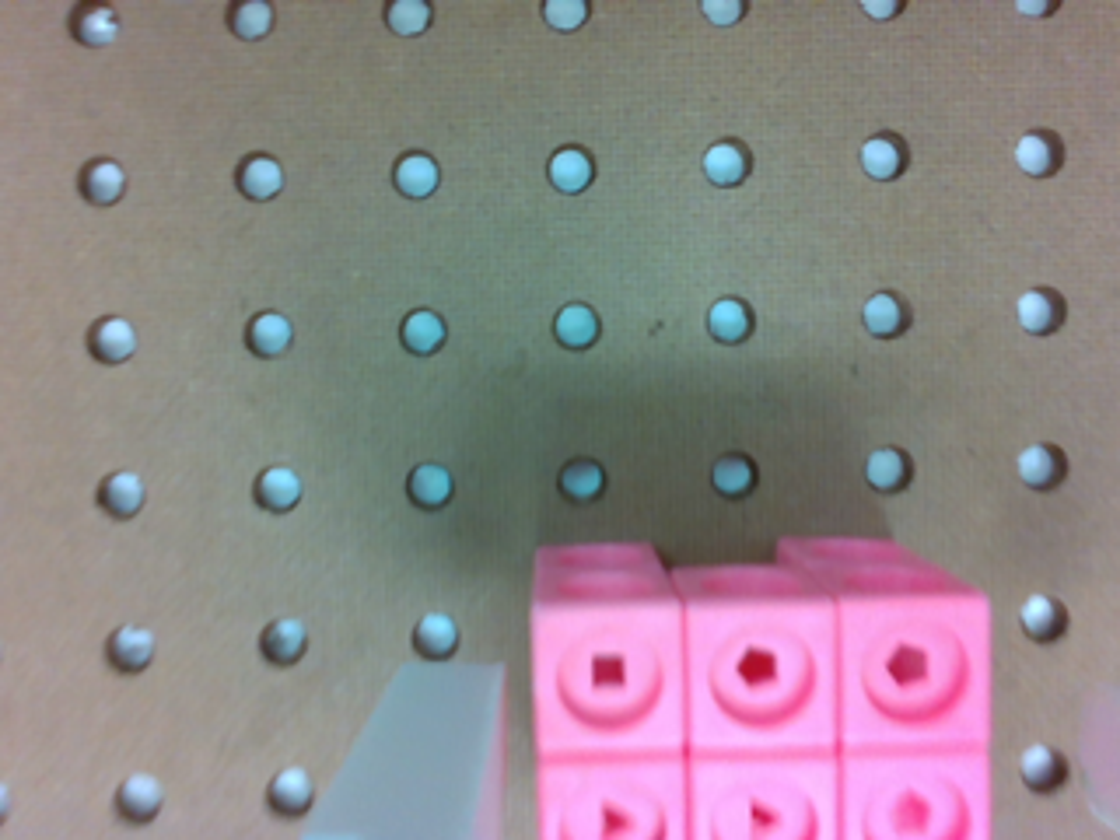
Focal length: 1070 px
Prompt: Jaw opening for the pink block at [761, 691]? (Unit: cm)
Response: ~1.9 cm

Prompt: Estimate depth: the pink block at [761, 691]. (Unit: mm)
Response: ~140 mm

